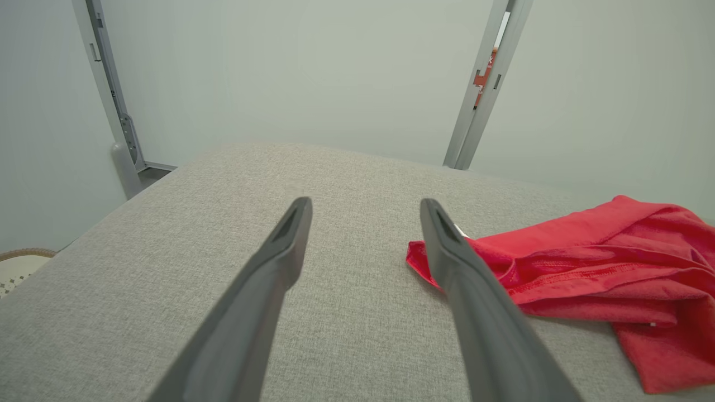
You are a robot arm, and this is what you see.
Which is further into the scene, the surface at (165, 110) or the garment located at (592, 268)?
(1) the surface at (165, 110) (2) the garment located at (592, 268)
(1)
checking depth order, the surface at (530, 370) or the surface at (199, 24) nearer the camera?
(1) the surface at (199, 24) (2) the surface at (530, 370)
(2)
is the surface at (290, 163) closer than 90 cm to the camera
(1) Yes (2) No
(1)
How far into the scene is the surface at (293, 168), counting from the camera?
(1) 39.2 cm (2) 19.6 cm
(1)
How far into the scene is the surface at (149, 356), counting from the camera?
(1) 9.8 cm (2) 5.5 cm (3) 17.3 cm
(3)
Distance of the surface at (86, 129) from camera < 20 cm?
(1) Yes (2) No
(2)
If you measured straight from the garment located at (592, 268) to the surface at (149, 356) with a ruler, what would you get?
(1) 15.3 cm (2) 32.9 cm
(2)
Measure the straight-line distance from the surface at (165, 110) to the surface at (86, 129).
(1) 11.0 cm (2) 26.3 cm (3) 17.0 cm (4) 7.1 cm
(2)
